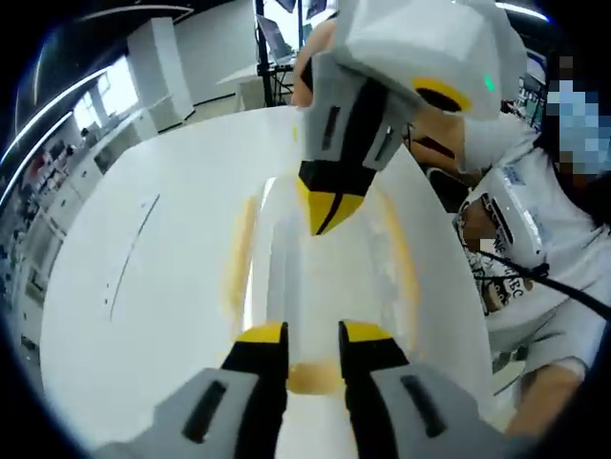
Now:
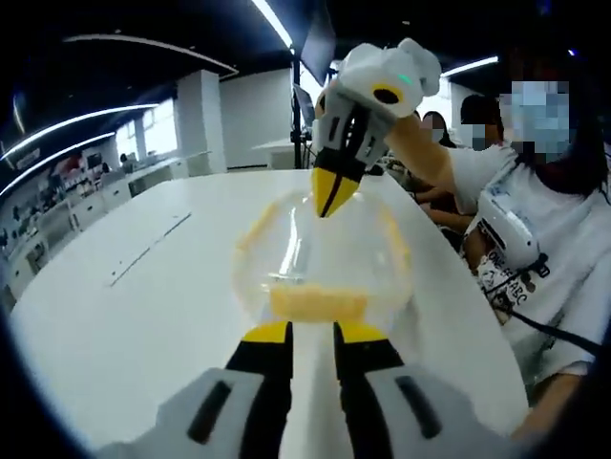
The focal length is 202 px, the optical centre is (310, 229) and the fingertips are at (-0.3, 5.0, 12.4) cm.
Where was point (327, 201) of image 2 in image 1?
[324, 222]
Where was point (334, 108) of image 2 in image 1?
[331, 91]
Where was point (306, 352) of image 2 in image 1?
[302, 350]
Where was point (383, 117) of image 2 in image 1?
[408, 98]
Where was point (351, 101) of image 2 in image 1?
[361, 77]
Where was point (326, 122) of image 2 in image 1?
[317, 119]
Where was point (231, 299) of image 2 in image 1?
[220, 303]
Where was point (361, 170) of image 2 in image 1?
[369, 180]
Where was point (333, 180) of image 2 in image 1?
[331, 201]
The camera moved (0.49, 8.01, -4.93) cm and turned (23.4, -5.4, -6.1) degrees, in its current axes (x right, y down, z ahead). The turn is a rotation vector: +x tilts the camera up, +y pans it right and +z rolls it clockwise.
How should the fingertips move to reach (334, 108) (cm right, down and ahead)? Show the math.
Match in image 1: (331, 91)
Lens distortion: significant, but it mostly cancels in the depth
Without the rotation = (331, 91) rotated by (-23.4, 5.4, 6.1) degrees = (354, 192)
Parallax in y = 192 - 108 = 84 px
Pixels from centre = 192 - 229 = -37 px
Depth = (focal length * move down - pixels from centre * move ahead) / parallax = (202 * 8.01 - (-37) * (-4.93)) / 84 = (1618.02 - 182.41) / 84 = 1435.61 / 84 = 17.1 cm
Right of the camera ≈ 2.3 cm
Down from the camera ≈ -11.8 cm
From the fingertips = (right, down, depth) - fingertips = (2.3, -11.8, 17.1) - (-0.3, 5.0, 12.4) = (2.6, -16.8, 4.7) cm
Is that point where the fingertips would close? no
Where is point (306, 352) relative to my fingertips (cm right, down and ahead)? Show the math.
Match in image 1: (302, 350)
Lens distortion: too large to triangulate
Estimated depth ≈ 15.7 cm
Right of the camera ≈ -0.4 cm
Down from the camera ≈ 11.0 cm
From the fingertips = (right, down, depth) - fingertips = (-0.4, 11.0, 15.7) - (-0.3, 5.0, 12.4) = (-0.1, 6.0, 3.3) cm
Is that point where the fingertips would close? no
